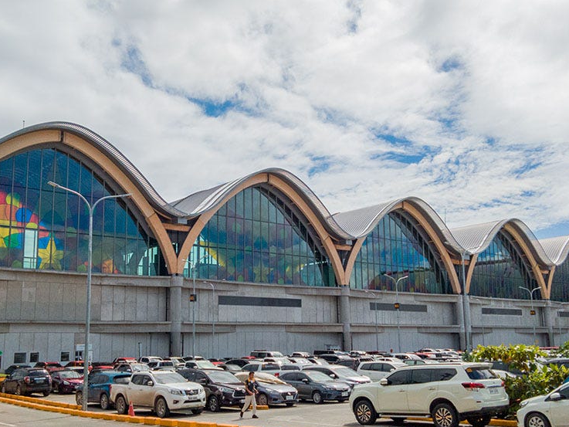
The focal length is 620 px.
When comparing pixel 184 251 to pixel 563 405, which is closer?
pixel 563 405

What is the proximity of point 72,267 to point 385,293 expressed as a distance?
35.3 meters

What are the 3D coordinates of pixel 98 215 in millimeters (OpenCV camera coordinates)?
(-15885, 145, 52938)

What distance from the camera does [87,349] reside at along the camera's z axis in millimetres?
26187

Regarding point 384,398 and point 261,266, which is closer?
point 384,398

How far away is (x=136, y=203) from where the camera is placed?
2139 inches

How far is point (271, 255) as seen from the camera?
62.3 metres

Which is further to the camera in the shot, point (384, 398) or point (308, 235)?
point (308, 235)

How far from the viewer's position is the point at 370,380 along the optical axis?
30.7m

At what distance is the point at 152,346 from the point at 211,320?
5.62m

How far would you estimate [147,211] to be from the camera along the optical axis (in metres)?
54.3

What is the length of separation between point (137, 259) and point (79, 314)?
7022mm

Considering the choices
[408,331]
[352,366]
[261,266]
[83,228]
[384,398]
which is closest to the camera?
[384,398]

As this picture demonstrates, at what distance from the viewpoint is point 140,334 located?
53.8m

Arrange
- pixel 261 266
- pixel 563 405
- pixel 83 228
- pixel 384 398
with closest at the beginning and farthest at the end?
1. pixel 563 405
2. pixel 384 398
3. pixel 83 228
4. pixel 261 266

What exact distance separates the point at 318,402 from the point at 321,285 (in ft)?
125

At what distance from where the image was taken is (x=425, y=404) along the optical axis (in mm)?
17120

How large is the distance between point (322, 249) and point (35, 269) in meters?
29.7

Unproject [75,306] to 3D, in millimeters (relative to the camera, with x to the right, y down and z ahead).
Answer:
(-16957, 7582, 50142)

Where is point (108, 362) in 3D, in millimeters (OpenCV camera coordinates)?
(-14558, 12333, 51130)

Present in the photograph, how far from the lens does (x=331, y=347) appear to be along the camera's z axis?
211 feet

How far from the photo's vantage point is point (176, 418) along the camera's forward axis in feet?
72.7

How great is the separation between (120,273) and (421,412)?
3999 cm
